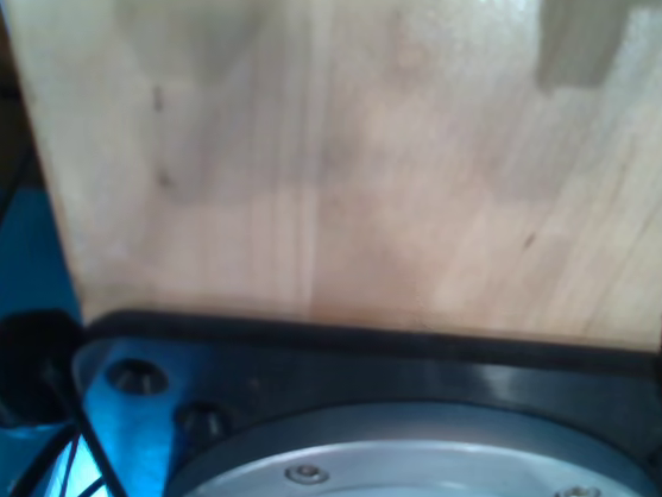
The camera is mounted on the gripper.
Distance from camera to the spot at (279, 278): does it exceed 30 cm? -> nope
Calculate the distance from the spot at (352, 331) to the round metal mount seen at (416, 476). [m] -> about 0.033 m
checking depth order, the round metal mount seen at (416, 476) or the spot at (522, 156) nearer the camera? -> the spot at (522, 156)
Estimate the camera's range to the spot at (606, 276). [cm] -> about 12.0 cm
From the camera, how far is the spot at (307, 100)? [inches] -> about 3.9 in
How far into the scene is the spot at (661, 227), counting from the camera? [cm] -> about 11.3 cm
